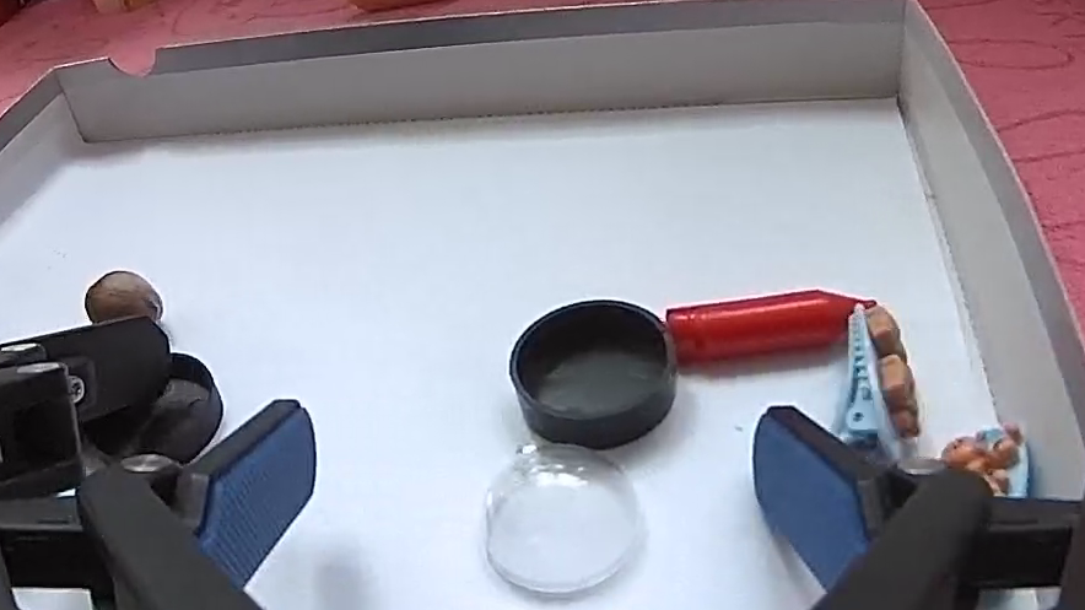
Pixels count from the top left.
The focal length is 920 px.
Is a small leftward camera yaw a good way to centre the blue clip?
no
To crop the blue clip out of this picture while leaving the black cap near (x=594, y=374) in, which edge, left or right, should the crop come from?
right
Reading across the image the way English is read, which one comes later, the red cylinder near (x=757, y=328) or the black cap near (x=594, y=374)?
the red cylinder
